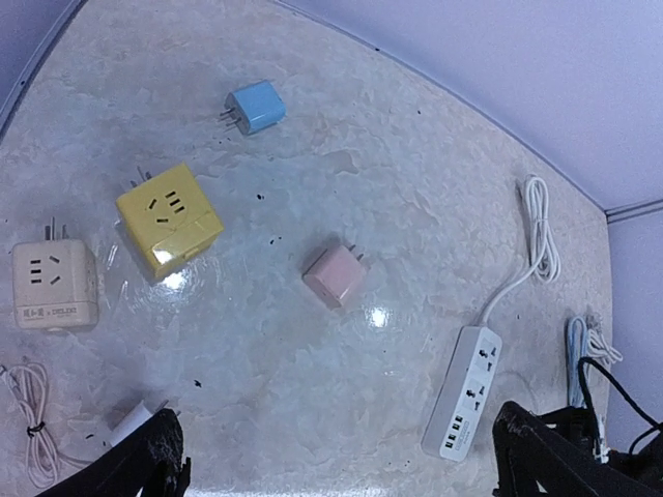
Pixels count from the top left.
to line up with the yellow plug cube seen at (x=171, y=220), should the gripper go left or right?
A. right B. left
B. left
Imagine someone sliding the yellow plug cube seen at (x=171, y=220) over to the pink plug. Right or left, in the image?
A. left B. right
B. right
